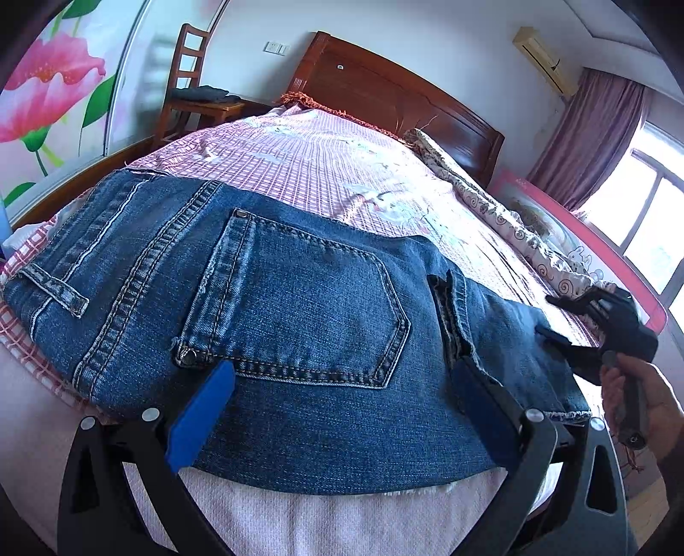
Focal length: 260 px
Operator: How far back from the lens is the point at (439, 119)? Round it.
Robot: 1.65 meters.
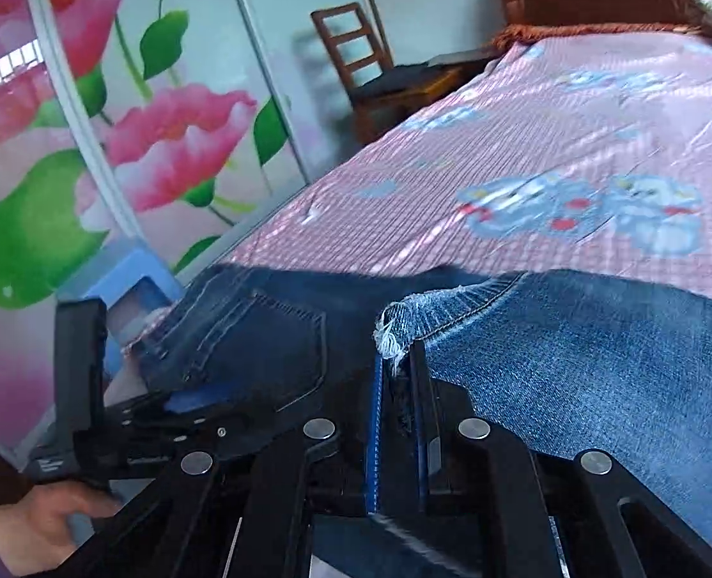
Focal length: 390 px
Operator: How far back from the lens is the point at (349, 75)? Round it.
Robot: 1.42 meters.
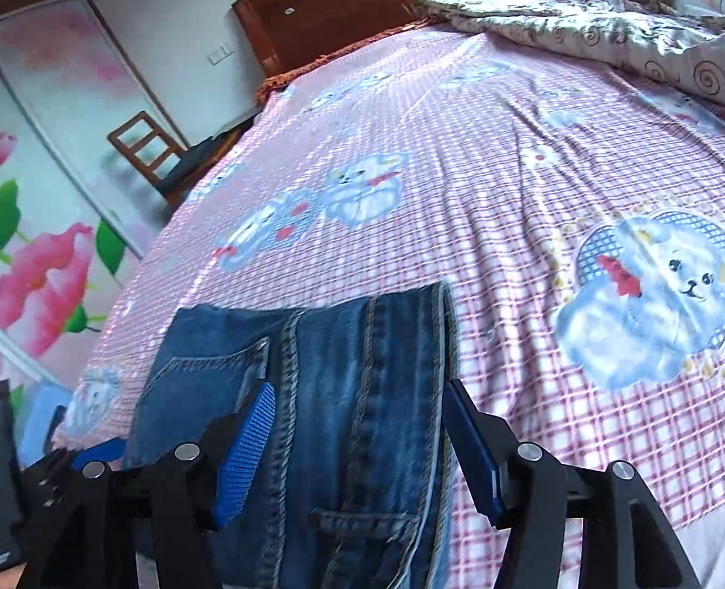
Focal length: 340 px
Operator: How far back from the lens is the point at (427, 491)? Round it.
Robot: 0.13 meters.
